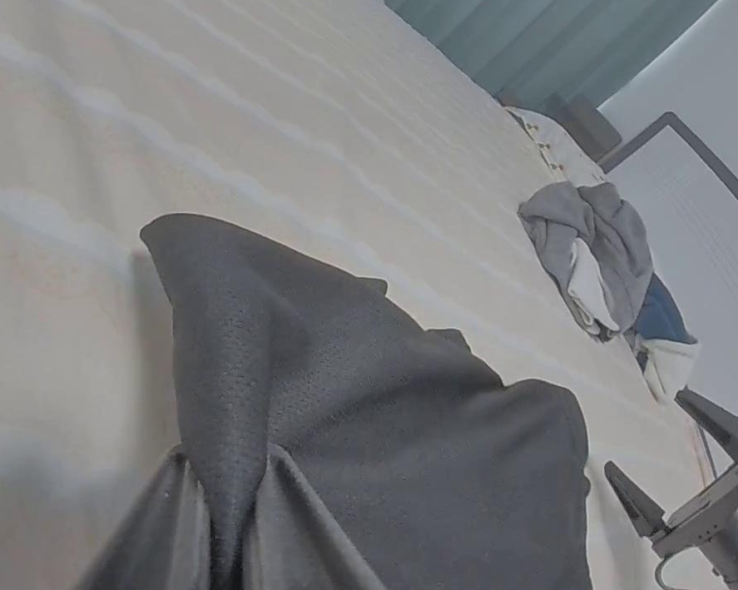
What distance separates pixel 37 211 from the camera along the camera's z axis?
0.382 feet

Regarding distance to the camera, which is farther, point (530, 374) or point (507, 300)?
point (507, 300)

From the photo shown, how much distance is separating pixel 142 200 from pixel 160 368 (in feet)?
0.233

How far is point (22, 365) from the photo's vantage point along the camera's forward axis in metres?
0.095

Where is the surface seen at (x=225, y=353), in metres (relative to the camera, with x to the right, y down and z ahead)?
(-0.031, 0.014, 0.093)

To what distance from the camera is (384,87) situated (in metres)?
0.493

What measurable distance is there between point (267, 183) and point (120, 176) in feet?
0.284

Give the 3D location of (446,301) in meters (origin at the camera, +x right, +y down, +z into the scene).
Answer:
(0.053, 0.005, 0.309)

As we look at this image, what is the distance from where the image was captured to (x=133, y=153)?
0.161m

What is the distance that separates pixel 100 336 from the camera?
11.8 cm

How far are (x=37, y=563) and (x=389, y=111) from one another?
0.471 m

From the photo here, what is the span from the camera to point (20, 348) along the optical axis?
9.7 cm

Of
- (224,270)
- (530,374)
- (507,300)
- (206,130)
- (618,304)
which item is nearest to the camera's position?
(224,270)

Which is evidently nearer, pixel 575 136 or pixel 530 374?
pixel 530 374

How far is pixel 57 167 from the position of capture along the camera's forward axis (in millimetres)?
129

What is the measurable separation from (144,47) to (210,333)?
203 millimetres

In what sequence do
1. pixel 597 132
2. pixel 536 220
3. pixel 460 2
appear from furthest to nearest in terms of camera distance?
pixel 597 132
pixel 460 2
pixel 536 220

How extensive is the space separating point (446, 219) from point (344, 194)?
0.142 metres

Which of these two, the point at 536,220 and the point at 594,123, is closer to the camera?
the point at 536,220

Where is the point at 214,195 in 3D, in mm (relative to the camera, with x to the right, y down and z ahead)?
(-70, -46, 187)

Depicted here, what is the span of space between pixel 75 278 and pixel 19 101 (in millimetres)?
86

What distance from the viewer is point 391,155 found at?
37.8 cm

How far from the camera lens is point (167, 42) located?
0.220 m
